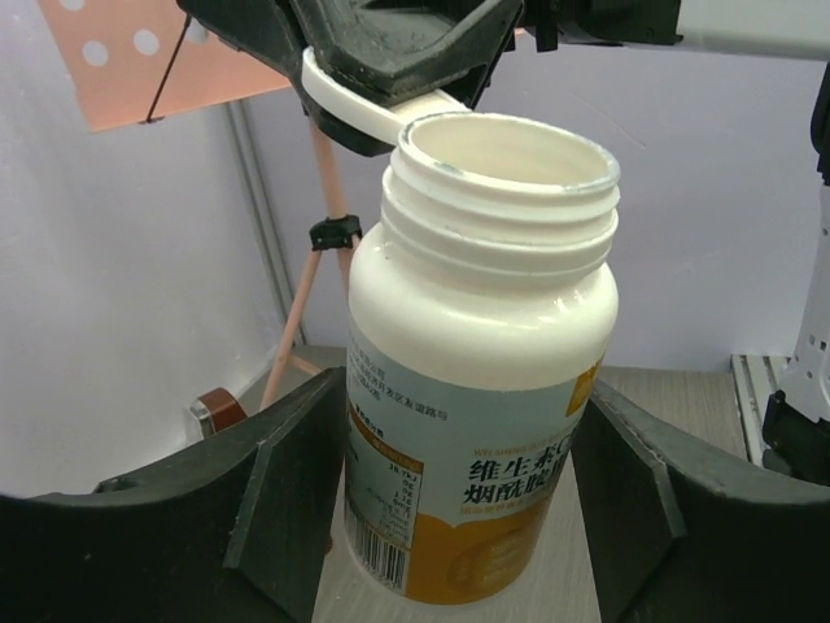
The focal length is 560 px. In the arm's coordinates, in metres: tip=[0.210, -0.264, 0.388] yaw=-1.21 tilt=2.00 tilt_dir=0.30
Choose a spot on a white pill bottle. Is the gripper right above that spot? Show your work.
White pill bottle: pixel (484, 286)
Where the gripper would land: (454, 381)
Error right in the image ≈ 0.012 m
Error up in the image ≈ -0.047 m (measured parallel to the ground, though from here the point appears above the landing spot)
Image right, in the arm's axes = (cos(yaw), sin(yaw)) = (cos(-1.21), sin(-1.21)) = (0.353, -0.936)
Image up, in the arm's axes = (-sin(yaw), cos(yaw)) = (0.936, 0.353)
Move = error right × image right + error up × image up = 0.012 × (0.353, -0.936) + (-0.047) × (0.936, 0.353) = (-0.040, -0.028) m
Goal = tip + move = (0.210, -0.264) + (-0.040, -0.028) = (0.170, -0.292) m
Distance to move = √((-0.040)² + (-0.028)²) = 0.049 m
Lined up (within 0.02 m)? 0.049 ≥ 0.02, so no
